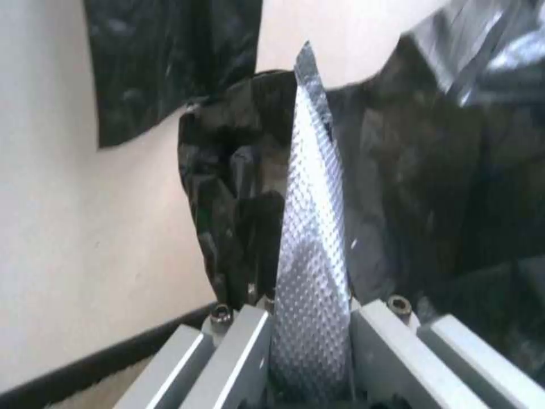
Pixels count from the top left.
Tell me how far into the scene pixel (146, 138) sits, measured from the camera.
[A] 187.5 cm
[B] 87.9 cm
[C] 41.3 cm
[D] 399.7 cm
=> C
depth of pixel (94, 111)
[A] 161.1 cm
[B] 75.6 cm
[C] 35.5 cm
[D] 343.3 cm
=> C
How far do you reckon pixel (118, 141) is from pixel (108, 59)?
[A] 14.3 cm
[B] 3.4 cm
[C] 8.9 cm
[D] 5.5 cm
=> C
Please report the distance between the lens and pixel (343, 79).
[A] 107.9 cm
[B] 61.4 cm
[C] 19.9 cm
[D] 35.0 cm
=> B
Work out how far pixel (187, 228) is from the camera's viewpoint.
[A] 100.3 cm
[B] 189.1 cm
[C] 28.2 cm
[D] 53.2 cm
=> D
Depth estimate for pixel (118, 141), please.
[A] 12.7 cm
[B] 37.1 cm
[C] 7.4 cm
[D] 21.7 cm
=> B
